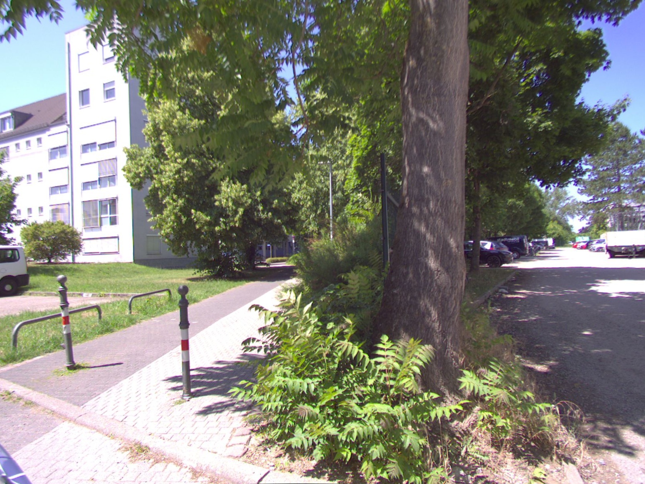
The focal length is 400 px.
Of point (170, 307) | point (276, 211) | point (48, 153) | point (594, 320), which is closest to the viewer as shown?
point (594, 320)

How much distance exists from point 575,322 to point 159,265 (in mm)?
31371

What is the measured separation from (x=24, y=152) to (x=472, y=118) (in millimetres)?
44898

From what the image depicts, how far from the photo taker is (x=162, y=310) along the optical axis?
909 centimetres

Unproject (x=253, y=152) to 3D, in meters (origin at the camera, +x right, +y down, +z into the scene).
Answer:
(-0.75, -0.94, 4.30)

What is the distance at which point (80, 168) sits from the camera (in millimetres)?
33106

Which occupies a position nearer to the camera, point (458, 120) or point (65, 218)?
point (458, 120)

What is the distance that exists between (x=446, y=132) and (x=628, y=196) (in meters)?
64.9

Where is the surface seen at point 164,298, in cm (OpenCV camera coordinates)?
(-430, 149, 1072)

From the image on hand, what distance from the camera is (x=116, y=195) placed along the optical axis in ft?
103

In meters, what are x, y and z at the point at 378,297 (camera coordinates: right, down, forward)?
(0.72, 0.69, 5.21)

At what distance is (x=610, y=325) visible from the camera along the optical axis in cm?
685

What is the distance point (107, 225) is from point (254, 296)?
1007 inches

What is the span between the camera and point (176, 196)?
17484 mm

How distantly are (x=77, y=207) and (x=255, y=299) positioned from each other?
2965 centimetres

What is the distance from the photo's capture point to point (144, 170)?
1789 centimetres

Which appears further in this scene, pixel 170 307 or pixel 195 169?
pixel 195 169

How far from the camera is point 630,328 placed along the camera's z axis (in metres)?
6.63

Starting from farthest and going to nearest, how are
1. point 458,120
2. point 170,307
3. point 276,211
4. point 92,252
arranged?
point 92,252 > point 276,211 > point 170,307 > point 458,120

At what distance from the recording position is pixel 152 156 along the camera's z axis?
18858 mm

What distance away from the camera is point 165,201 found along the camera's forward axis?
55.5 ft

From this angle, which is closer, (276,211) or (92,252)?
(276,211)

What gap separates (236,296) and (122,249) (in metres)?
23.2
